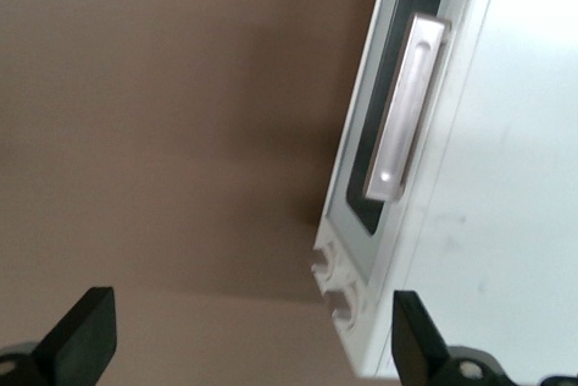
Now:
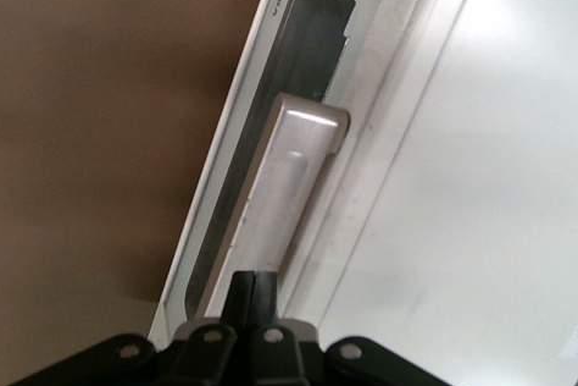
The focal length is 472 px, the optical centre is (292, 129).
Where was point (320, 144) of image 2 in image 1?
[436, 37]
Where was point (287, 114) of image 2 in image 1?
[417, 22]
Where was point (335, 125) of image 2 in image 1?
[444, 27]
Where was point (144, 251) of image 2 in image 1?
[307, 183]
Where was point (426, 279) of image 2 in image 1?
[509, 117]
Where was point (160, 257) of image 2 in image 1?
[318, 188]
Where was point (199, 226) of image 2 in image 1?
[350, 150]
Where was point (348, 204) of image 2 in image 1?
[455, 66]
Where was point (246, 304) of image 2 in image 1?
on the gripper
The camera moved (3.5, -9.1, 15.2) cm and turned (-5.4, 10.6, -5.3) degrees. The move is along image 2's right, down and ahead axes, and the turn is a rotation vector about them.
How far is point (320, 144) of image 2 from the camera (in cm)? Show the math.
Same point in image 1: (436, 37)
Lens distortion: small
With the camera's turn undone = (436, 37) rotated by (5.4, -10.6, 5.3) degrees = (356, 4)
Parallax in y = 4 - 144 = -140 px
Pixels from centre = 4 - 129 = -125 px
Depth = (focal length · move down - pixels from centre · move ahead) / parallax = (472 · (-9.1) - (-125) · 15.2) / (-140) = (-4295.2 - (-1900)) / (-140) = -2395.2 / (-140) = 17.1 cm
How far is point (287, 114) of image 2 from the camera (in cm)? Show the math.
Same point in image 1: (417, 22)
Lens distortion: small
With the camera's turn undone = (417, 22) rotated by (5.4, -10.6, 5.3) degrees = (340, -14)
Parallax in y = -14 - 114 = -128 px
Pixels from centre = -14 - 129 = -143 px
Depth = (focal length · move down - pixels from centre · move ahead) / parallax = (472 · (-9.1) - (-143) · 15.2) / (-128) = (-4295.2 - (-2173.6)) / (-128) = -2121.6 / (-128) = 16.6 cm
